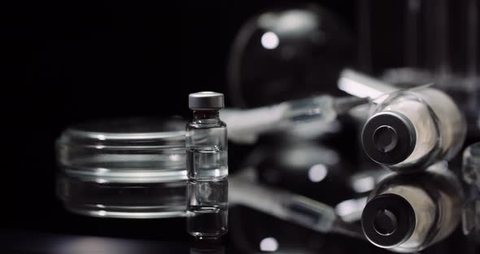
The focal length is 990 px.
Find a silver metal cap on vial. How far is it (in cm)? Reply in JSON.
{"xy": [206, 101], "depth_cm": 37.1}
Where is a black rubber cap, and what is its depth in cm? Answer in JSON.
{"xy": [388, 137], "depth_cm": 37.8}
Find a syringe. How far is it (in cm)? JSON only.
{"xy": [285, 116], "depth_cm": 45.1}
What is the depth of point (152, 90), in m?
0.60
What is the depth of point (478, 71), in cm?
52.6
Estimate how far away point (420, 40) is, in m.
0.55
